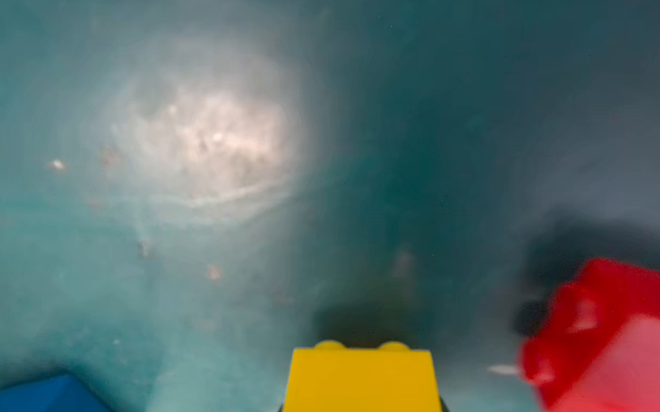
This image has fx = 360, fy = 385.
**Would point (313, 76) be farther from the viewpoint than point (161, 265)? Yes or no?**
no

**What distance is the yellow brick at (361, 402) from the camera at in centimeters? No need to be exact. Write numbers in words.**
seven centimetres

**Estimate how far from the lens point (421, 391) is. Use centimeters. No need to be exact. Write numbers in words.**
seven centimetres

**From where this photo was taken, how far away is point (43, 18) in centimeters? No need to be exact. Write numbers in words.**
seven centimetres

